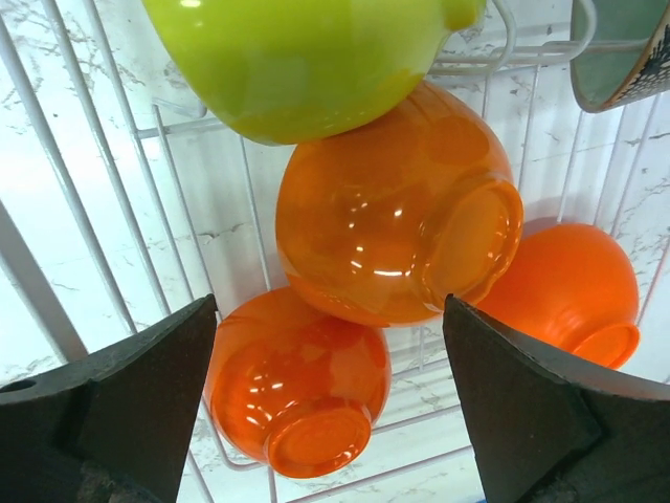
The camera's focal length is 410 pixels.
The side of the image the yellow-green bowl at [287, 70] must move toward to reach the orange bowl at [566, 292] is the right.
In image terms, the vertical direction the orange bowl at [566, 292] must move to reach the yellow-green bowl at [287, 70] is up.
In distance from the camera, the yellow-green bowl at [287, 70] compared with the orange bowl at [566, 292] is closer.
